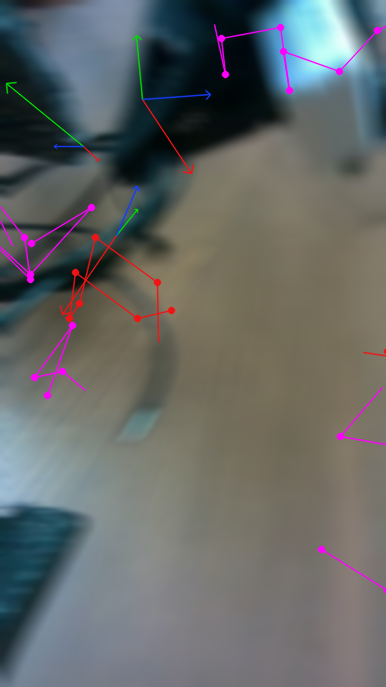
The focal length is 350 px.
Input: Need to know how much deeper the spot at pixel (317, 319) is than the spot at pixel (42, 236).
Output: about 27.6 cm
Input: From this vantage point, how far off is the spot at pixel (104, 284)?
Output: about 32.7 cm
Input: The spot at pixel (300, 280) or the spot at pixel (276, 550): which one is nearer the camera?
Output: the spot at pixel (276, 550)
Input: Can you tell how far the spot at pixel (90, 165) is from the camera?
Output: about 37.9 cm
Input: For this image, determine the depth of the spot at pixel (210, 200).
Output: about 51.1 cm
